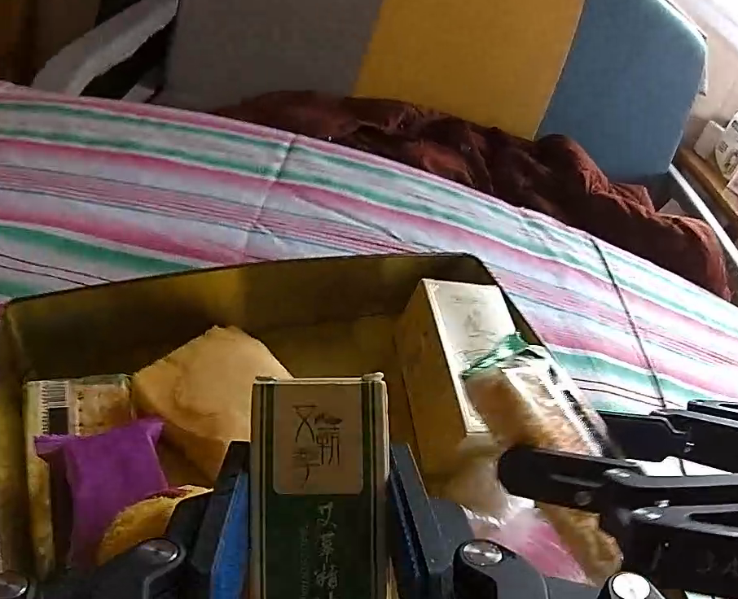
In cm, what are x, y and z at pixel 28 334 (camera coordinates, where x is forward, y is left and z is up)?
(20.2, 16.5, -1.5)

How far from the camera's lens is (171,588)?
0.220 feet

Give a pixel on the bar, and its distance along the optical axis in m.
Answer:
[529,400], 0.173 m

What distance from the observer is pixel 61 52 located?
51.5 cm

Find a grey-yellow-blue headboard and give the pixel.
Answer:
(440,0)

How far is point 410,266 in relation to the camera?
30.1 cm

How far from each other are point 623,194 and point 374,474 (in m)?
0.939

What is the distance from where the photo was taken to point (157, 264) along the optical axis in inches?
11.76

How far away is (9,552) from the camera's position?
0.406 ft

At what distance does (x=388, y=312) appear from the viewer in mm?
326

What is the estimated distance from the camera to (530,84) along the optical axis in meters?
0.913

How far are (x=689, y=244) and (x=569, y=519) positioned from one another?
637 millimetres

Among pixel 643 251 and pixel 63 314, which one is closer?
pixel 63 314

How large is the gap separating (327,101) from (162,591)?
28.10 inches

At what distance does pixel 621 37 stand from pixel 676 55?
0.168 meters

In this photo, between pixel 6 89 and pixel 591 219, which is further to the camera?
pixel 591 219

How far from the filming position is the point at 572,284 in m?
0.441

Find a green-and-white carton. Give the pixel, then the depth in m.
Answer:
(321,512), 0.100 m

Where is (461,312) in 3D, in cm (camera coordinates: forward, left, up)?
(27.1, -5.1, -0.7)
